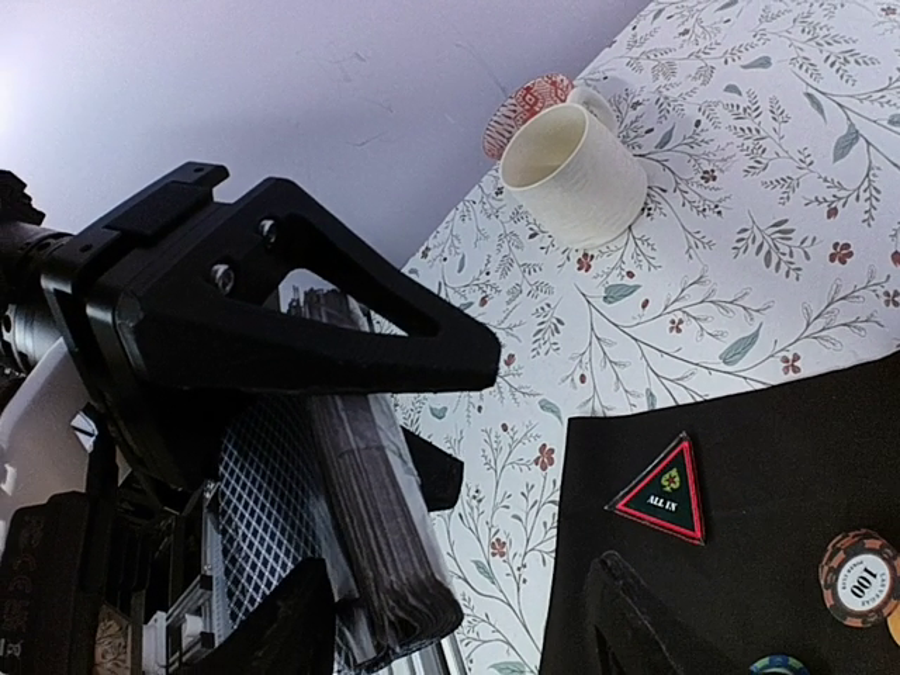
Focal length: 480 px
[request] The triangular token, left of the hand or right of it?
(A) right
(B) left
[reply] A
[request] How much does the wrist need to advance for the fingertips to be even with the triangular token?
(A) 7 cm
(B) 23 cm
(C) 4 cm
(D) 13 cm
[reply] D
